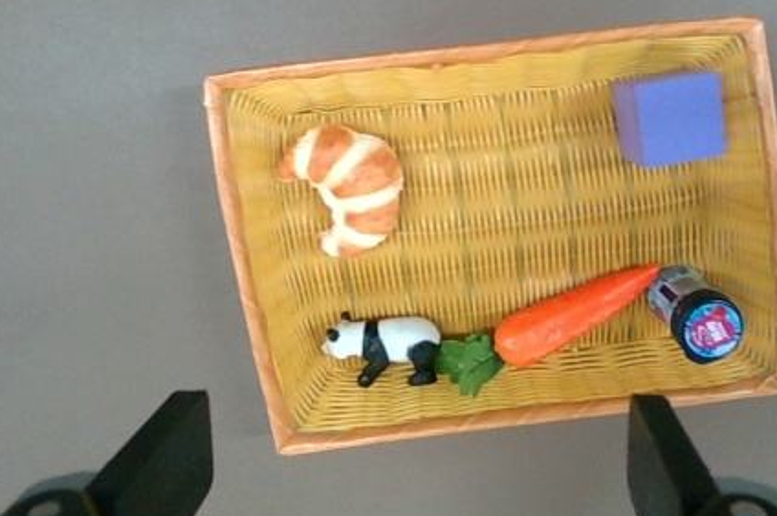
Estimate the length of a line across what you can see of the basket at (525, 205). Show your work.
True span ≈ 27.7 cm
Edges: (483, 47), (531, 421)
Span in the image = √((531 − 483)² + (421 − 47)²) = 377 px
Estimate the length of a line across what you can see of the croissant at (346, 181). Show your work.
True span ≈ 9.6 cm
Edges: (313, 128), (382, 238)
Span in the image = √((382 − 313)² + (238 − 128)²) = 130 px
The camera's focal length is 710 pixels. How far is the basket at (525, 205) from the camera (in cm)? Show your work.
Depth = focal length × true span ÷ span in the image = 710 × 27.7 ÷ 377 = 52.2 cm
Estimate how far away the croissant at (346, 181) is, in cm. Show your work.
Depth = focal length × true span ÷ span in the image = 710 × 9.6 ÷ 130 = 52.4 cm
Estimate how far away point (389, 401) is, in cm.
55.1
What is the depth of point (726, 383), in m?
0.538
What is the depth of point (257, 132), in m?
0.528
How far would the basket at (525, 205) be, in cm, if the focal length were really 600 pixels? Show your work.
Depth = focal length × true span ÷ span in the image = 600 × 27.7 ÷ 377 = 44.1 cm
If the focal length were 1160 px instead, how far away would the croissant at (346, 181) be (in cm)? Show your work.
Depth = focal length × true span ÷ span in the image = 1160 × 9.6 ÷ 130 = 85.7 cm
